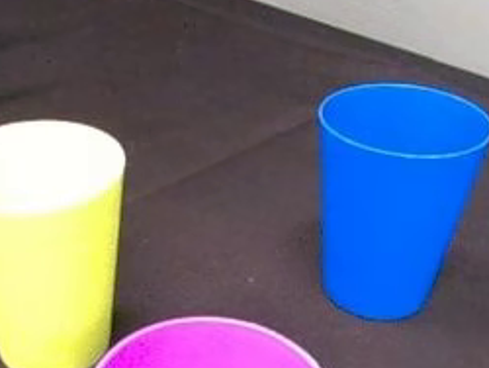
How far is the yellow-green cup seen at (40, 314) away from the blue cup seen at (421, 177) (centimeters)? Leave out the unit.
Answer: 14.0
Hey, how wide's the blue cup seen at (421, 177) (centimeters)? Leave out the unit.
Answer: 5.4
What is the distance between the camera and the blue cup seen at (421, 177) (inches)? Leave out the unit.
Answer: 10.5
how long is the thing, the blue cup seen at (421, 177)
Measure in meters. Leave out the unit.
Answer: 0.095
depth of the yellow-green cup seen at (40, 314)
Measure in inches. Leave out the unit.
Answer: 10.5
